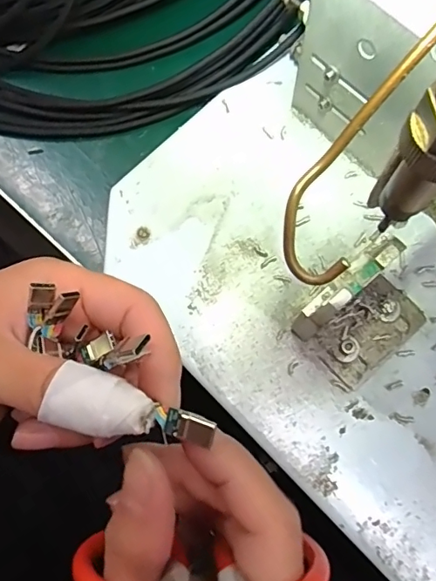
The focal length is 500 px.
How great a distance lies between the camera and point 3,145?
28.0cm

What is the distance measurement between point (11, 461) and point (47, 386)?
236mm

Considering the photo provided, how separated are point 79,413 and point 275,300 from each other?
0.395 feet

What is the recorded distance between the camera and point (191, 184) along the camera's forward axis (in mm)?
256

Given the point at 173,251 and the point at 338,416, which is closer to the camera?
the point at 338,416

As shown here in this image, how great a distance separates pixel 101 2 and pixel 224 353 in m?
0.203

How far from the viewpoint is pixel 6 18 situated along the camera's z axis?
0.270 meters

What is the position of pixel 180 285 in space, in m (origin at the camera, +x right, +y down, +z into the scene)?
(-0.018, -0.002, 0.242)

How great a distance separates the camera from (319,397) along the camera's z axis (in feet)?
0.743

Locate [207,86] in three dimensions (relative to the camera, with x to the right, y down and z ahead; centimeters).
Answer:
(-0.6, -11.1, 27.5)

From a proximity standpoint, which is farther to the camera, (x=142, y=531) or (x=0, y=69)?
(x=0, y=69)

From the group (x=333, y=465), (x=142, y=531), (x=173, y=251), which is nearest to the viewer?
(x=142, y=531)

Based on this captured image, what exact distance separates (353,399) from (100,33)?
24.6 centimetres

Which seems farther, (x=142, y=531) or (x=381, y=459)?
(x=381, y=459)

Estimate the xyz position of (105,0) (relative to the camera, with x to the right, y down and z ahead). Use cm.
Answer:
(-6.1, -15.8, 27.7)

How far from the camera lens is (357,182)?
25.5cm

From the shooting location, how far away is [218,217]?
0.251 meters

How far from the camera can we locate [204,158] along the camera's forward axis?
26.0 centimetres

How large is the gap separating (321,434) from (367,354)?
0.042 meters

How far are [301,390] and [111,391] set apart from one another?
10.9cm

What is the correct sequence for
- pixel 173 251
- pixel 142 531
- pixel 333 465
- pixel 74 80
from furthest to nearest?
pixel 74 80, pixel 173 251, pixel 333 465, pixel 142 531

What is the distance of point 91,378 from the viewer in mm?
149

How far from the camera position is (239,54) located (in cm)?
27.5
